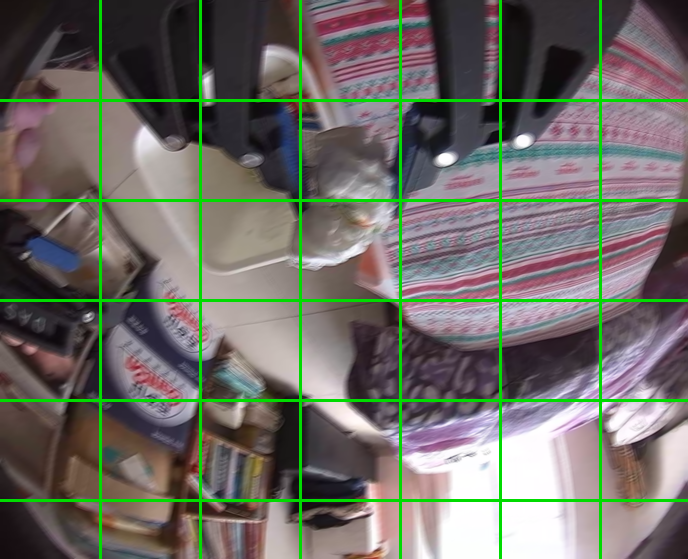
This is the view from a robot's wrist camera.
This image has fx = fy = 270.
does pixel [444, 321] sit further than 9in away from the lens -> Yes
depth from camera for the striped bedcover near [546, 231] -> About 10.3in
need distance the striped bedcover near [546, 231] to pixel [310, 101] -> About 15.5in
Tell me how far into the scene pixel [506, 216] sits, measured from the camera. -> About 10.0in
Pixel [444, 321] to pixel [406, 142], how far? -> About 14.5in
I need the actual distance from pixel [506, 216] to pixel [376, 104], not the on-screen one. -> About 7.2in
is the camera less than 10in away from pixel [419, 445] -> No
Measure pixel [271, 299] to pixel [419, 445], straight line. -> About 23.5in
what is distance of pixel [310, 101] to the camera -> About 14.1in
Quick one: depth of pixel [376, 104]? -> About 7.5in
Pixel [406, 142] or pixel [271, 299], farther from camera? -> Pixel [271, 299]
